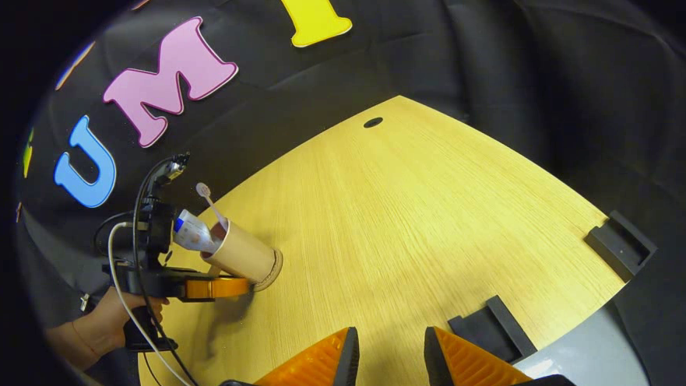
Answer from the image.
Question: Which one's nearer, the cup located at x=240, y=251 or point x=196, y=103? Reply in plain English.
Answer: It's the cup located at x=240, y=251.

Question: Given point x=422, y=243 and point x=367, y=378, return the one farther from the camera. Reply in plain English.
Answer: That's point x=422, y=243.

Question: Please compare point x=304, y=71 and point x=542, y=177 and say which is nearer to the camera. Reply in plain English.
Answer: Point x=542, y=177 sits closer.

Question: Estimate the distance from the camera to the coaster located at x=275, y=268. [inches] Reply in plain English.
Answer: About 14.8 inches.

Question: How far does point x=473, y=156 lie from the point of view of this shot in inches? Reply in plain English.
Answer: Its depth is about 14.3 inches.

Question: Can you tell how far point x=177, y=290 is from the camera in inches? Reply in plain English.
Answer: Somewhere near 9.4 inches.

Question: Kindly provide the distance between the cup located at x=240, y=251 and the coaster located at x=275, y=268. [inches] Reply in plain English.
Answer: Roughly 2.7 inches.

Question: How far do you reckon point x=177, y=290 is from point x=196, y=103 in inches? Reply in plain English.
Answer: Approximately 22.9 inches.

